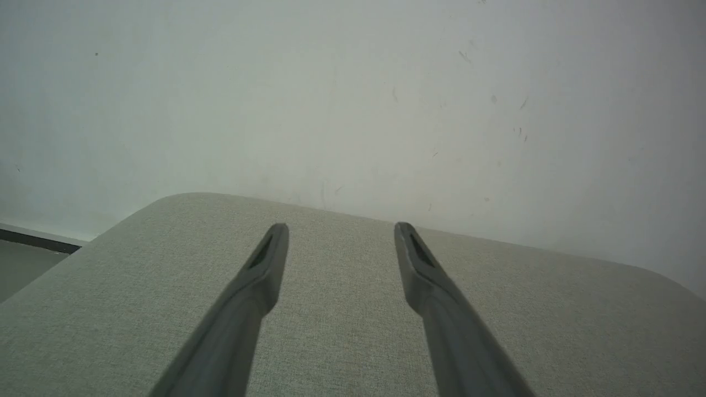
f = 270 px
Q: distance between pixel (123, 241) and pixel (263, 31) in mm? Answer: about 445 millimeters
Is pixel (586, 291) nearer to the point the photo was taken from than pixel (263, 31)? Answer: yep
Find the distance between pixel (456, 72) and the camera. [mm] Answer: about 535 millimeters
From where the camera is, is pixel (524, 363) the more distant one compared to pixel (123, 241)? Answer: nope
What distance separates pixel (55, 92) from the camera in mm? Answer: about 605 millimeters
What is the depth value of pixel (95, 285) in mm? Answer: about 290 millimeters
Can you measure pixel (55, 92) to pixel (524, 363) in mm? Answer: about 1025 millimeters
